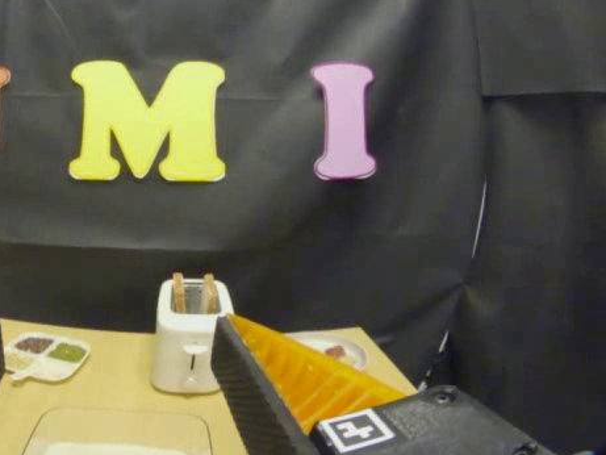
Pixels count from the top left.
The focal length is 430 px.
Q: how far the point at (241, 175) from the point at (82, 94)
Give it in centimetres. Number only.
A: 42.1
Q: camera to the point at (175, 11) distance pls
Give it in centimetres. Number only.
A: 82.4
Q: How much distance separates the camera from the point at (164, 279)? Give it in centimetres. Number only.
A: 92.1
Q: If I'm looking through this camera, how far away is the point at (97, 149)? Give it in centimetres. Number only.
A: 82.3
Q: Tell me: the point at (425, 133) or the point at (82, 94), which is nearer the camera?
A: point at (82, 94)
Q: The point at (97, 149) and the point at (164, 279): distance? Give it in centimetres. Number only.
A: 37.2
Q: If I drew a straight line from the point at (175, 11) to the point at (425, 133), how long would it be? Give it in centimetres. Number only.
A: 72.8
Q: I want to know how far the point at (241, 175) is from the camera. Give it in centimetres. Number only.
A: 94.3
